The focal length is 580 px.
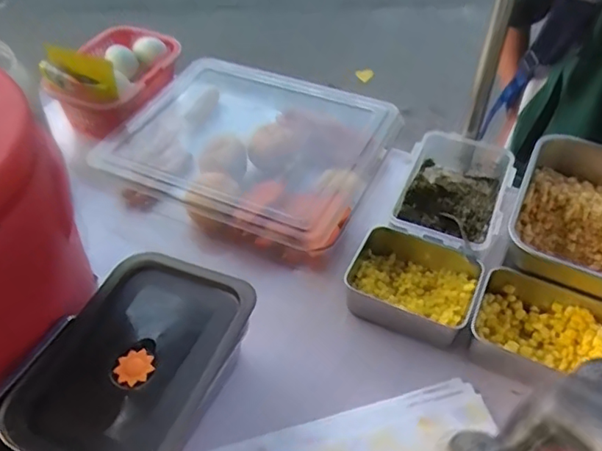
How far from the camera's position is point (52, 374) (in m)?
0.519

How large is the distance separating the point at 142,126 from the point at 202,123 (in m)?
0.096

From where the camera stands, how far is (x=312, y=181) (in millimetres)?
788

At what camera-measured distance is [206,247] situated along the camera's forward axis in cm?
76.5

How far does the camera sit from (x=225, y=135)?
0.873 meters

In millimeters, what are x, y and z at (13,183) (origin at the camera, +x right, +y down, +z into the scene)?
(-224, -32, 442)

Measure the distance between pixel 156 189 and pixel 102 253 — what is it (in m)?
0.159

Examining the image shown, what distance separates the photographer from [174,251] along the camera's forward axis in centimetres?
77.9

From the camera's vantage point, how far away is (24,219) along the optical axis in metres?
0.467

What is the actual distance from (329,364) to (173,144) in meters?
0.392

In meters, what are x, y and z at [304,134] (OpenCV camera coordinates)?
(0.005, -0.126, 0.796)

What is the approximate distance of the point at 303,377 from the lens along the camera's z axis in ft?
2.045

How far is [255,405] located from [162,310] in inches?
5.48

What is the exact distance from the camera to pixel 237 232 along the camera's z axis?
2.345 feet

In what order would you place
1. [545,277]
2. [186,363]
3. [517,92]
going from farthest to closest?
[517,92], [545,277], [186,363]

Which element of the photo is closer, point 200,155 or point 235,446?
point 235,446

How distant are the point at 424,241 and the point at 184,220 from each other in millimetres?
303

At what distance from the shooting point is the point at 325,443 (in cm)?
54.8

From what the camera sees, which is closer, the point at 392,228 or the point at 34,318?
the point at 34,318

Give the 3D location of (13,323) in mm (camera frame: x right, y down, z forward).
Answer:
(-260, 89, 513)

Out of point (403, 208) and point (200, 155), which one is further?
point (200, 155)

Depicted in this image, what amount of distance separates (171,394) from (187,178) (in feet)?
1.215

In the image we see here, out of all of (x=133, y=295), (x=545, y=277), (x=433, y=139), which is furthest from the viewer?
(x=433, y=139)
